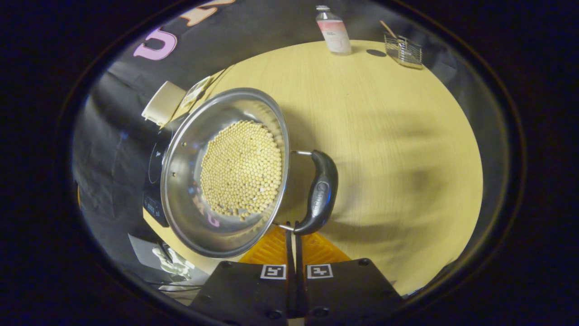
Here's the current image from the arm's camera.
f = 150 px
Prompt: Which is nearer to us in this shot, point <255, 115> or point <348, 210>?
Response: Point <348, 210>.

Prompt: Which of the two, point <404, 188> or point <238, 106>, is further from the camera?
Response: Point <238, 106>.

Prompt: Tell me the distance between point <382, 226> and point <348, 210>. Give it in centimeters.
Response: ~5.3 cm.

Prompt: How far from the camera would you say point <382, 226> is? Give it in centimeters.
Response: ~14.1 cm.

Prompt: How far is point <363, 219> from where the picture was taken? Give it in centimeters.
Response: ~15.4 cm.

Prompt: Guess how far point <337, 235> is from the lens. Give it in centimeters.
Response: ~15.9 cm.

